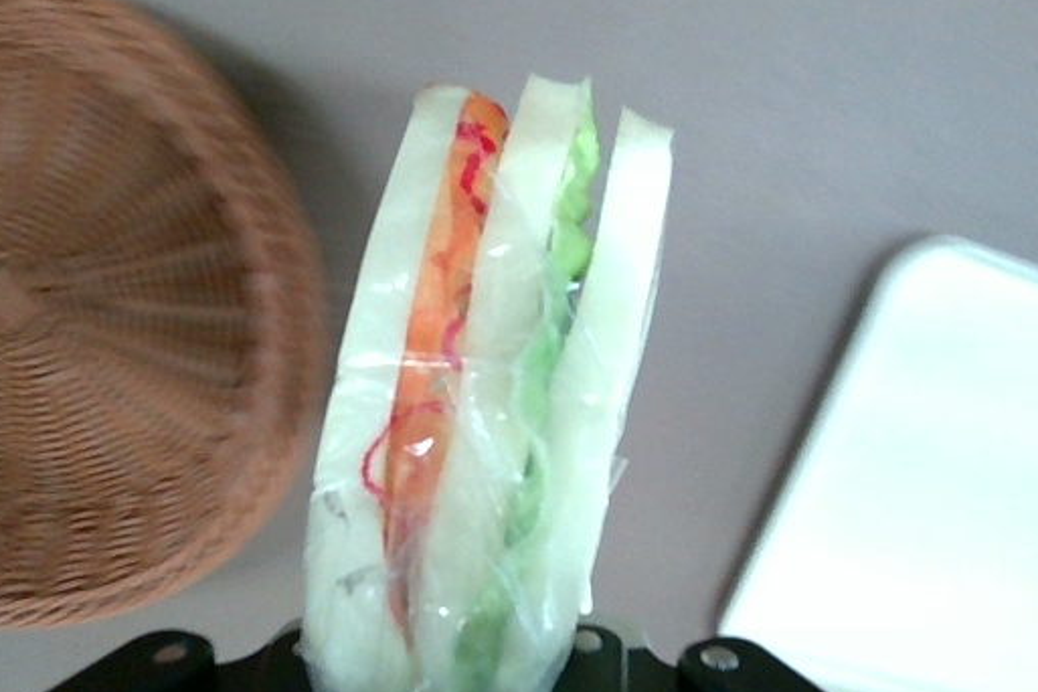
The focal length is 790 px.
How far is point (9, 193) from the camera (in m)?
0.336
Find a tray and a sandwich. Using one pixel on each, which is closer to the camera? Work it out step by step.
Tray: pixel (982, 498), depth: about 42.4 cm
Sandwich: pixel (488, 436), depth: about 10.0 cm
Depths: 10.0 < 42.4
Answer: sandwich
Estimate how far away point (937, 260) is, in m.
0.384
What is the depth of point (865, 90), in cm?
36.1
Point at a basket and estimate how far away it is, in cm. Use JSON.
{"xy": [59, 298], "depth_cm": 35.1}
